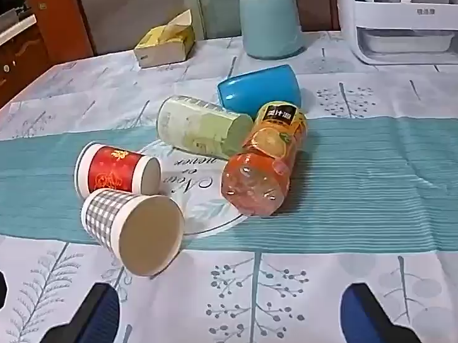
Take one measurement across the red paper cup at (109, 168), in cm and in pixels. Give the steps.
Actual span ~ 9.4 cm
Edge pixels: (74, 171), (160, 166)
Span in pixels = sqrt((160 - 74)**2 + (171 - 166)**2) = 86 px
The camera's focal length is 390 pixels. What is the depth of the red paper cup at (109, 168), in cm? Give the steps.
Depth = focal length * actual span / span in pixels = 390 * 9.4 / 86 = 42.6 cm
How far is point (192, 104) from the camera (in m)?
0.449
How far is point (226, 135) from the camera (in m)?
0.419
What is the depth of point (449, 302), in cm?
26.6
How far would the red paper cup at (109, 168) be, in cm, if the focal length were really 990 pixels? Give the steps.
Depth = focal length * actual span / span in pixels = 990 * 9.4 / 86 = 108.2 cm
